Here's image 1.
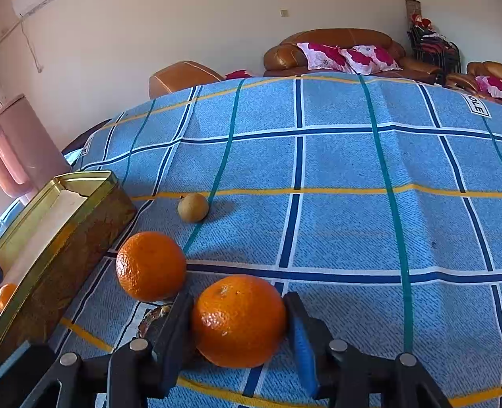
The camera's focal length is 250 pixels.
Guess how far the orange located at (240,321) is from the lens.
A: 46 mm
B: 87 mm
B: 87 mm
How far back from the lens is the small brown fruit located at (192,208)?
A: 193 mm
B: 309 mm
A: 193 mm
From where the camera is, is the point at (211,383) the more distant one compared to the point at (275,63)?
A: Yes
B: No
B: No
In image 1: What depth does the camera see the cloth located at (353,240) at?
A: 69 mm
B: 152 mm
B: 152 mm
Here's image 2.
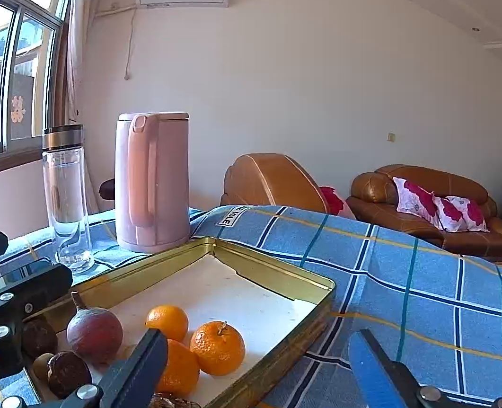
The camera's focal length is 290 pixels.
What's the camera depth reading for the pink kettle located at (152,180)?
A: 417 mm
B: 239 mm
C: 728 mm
A: 417 mm
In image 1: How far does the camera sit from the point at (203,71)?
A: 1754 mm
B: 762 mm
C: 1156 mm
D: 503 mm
C: 1156 mm
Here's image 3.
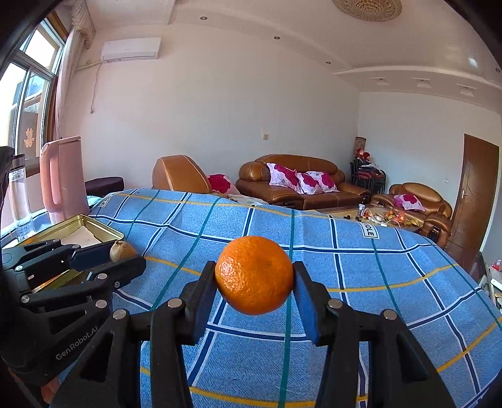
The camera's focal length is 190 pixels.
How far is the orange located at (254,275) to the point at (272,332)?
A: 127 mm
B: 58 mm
A: 127 mm
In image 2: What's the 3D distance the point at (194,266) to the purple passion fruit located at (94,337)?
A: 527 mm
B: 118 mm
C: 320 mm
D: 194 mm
D: 194 mm
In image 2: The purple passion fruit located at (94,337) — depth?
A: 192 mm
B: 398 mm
A: 192 mm
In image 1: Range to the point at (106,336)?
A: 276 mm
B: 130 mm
B: 130 mm
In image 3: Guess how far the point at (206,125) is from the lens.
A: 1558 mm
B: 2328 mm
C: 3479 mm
B: 2328 mm
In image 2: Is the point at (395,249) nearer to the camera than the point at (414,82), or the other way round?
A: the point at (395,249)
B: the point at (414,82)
A: the point at (395,249)
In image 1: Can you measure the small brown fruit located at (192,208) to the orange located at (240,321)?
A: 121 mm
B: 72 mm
A: 121 mm
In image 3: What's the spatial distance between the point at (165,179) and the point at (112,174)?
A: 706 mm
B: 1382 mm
B: 1382 mm
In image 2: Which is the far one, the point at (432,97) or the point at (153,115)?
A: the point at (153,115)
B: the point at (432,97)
B: the point at (432,97)
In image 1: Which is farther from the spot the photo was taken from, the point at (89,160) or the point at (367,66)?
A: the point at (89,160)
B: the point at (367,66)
B: the point at (367,66)
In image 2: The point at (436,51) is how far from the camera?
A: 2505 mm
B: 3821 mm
A: 2505 mm
